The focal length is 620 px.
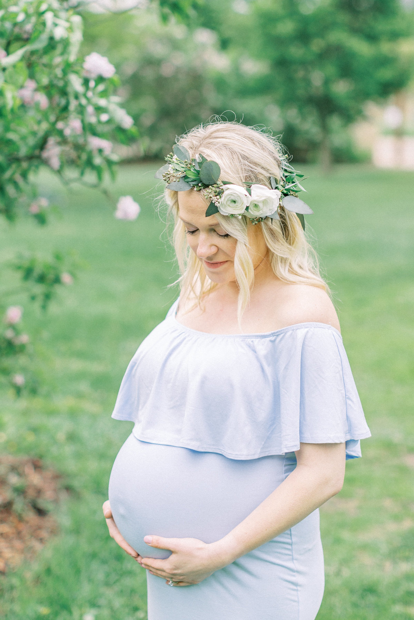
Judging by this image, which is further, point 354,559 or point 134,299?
point 134,299

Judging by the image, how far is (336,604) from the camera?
3.03 metres

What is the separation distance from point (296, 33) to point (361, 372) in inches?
892

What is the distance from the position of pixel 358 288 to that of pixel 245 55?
24252 mm

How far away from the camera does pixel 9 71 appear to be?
200cm

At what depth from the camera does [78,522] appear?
357 centimetres

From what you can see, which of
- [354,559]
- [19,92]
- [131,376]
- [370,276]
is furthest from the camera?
[370,276]

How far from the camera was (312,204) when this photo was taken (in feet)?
58.0

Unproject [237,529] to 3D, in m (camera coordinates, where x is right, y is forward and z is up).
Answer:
(0.08, 1.62, -0.57)

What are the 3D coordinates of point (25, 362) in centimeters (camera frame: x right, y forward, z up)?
(-110, 379, -32)

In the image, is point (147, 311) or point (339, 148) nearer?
point (147, 311)

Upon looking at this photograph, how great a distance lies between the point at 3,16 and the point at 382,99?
29.1 meters

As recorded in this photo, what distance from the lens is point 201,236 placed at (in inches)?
67.4

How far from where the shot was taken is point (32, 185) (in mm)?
3057

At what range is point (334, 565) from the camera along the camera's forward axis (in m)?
3.34

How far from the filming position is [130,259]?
36.6 feet

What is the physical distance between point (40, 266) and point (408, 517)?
2658mm

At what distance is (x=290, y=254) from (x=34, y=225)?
40.3ft

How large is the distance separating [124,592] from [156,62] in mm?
24812

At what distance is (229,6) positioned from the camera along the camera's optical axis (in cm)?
2381

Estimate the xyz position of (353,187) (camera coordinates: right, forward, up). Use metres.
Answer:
(5.36, 22.77, 4.49)

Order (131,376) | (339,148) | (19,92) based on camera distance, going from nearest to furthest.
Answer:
(131,376), (19,92), (339,148)

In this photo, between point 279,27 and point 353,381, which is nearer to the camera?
point 353,381
